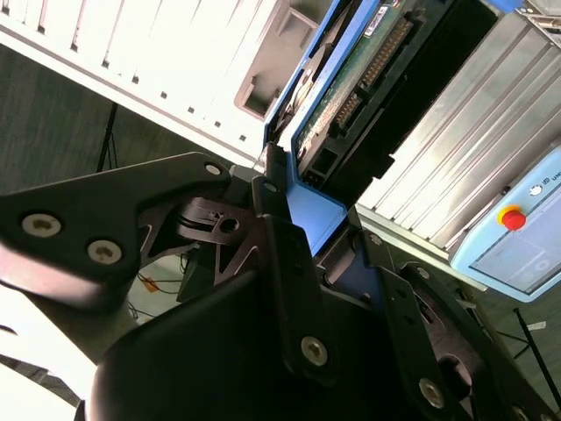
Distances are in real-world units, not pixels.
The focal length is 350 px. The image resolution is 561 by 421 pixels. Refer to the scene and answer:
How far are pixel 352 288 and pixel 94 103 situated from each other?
1.360 m

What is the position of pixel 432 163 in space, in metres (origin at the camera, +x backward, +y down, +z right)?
(-0.515, -0.067, 0.228)

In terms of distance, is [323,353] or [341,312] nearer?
[323,353]

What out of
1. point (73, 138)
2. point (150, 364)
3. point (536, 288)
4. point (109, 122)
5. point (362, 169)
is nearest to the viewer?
point (150, 364)

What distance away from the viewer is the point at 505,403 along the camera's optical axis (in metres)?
0.083

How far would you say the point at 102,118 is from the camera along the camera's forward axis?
125.0cm

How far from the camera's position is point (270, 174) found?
129mm

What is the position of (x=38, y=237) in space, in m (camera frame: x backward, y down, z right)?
(-0.064, 0.005, -0.045)

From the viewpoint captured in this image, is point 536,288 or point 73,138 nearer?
point 536,288

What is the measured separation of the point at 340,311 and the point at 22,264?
0.226ft

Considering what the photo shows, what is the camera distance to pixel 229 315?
71 mm

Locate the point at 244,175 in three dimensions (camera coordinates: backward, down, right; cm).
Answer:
(-12.3, -1.2, -1.3)

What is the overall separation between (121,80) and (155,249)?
0.429 m

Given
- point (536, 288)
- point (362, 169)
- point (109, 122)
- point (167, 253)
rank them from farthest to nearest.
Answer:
point (109, 122), point (536, 288), point (362, 169), point (167, 253)

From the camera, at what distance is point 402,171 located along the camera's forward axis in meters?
0.522

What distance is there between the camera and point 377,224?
0.572 metres

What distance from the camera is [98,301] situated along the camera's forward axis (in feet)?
0.212

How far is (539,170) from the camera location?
0.476 metres

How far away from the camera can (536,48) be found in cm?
43.2

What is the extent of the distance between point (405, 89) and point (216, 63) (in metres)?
0.378

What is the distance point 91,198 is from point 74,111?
4.581ft

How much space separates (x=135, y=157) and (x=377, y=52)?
4.422 ft

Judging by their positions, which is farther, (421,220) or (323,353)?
(421,220)
